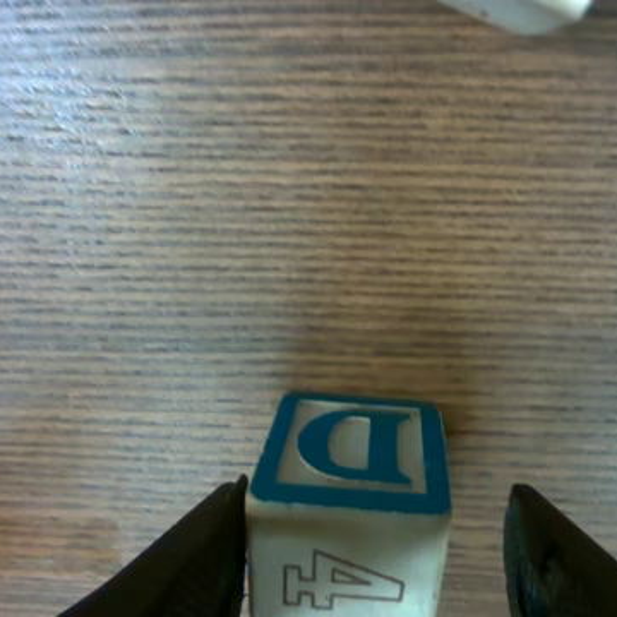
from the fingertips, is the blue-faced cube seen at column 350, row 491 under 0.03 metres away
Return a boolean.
true
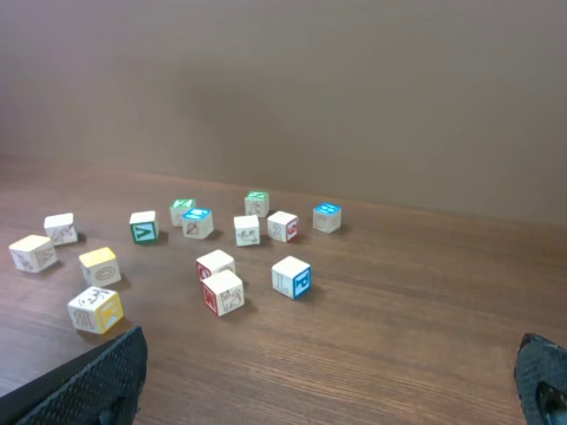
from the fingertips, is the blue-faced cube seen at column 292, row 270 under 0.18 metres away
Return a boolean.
false
